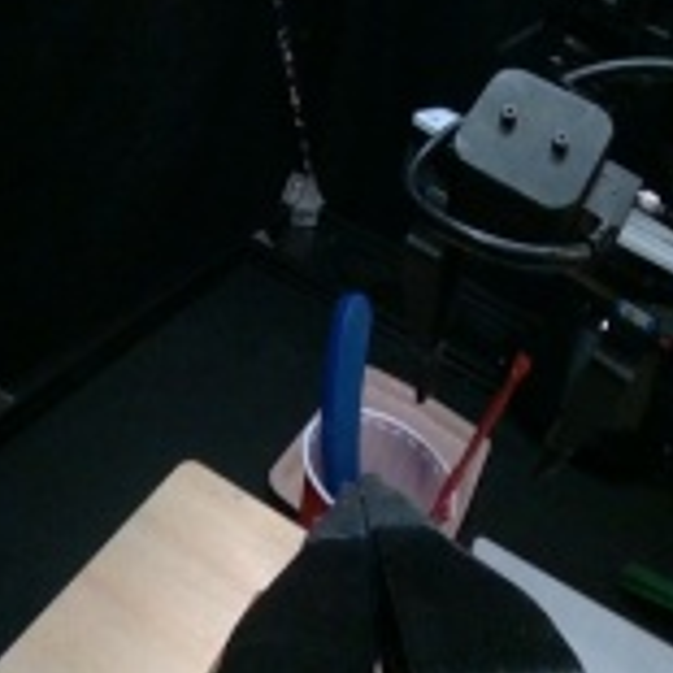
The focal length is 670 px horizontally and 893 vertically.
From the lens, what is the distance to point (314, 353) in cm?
66.5

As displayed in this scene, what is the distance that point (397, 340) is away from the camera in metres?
0.718

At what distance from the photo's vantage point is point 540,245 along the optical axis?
243 mm

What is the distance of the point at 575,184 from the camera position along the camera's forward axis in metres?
0.238

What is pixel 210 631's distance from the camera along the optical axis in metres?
0.273

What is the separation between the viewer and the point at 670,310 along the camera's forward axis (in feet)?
0.829

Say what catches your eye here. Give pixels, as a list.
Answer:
- white cross-plate [670, 249]

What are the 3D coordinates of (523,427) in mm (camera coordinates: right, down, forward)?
(184, 68, 659)

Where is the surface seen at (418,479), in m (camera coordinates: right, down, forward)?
(0.055, 0.073, 0.449)

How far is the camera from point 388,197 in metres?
0.920

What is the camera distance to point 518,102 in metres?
0.254
